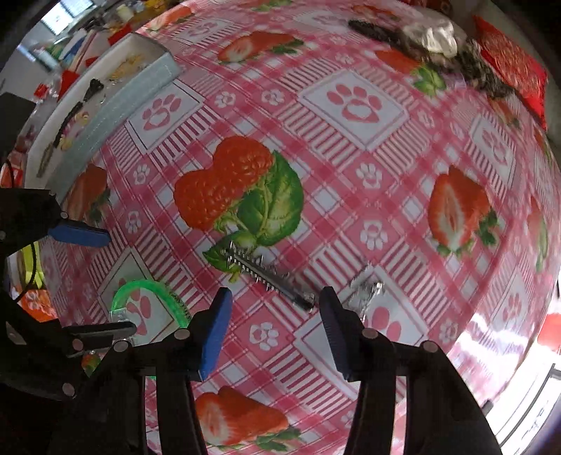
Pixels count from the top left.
depth separation the surface at 123,345 to the surface at 413,204: 6.2 centimetres
farthest of the surface at 448,243 and the surface at 177,349: the surface at 448,243
the surface at 228,115 depth value: 14.6 centimetres
distance from camera to the surface at 200,358: 6.6 centimetres
the surface at 312,225 depth (from camera): 12.9 centimetres
d(the surface at 448,243, the surface at 123,345): 19.7 centimetres
